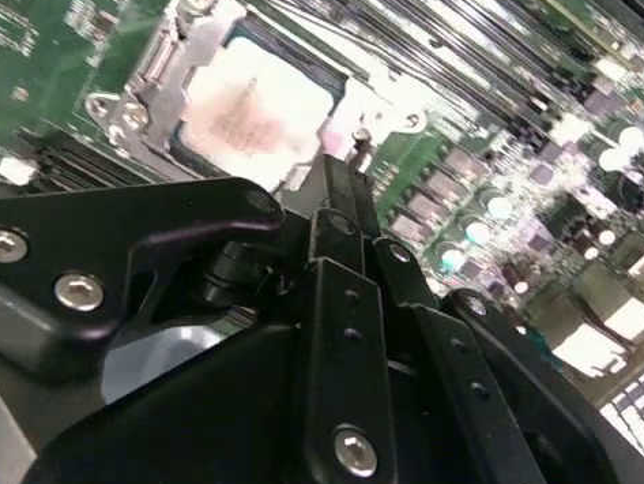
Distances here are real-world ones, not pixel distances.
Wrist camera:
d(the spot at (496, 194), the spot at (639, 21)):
7 centimeters
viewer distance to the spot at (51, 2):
17 centimeters
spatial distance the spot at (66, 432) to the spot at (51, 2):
16 centimeters
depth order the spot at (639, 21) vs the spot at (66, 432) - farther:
the spot at (639, 21)
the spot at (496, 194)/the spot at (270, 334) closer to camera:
the spot at (270, 334)
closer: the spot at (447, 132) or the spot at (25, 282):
the spot at (25, 282)
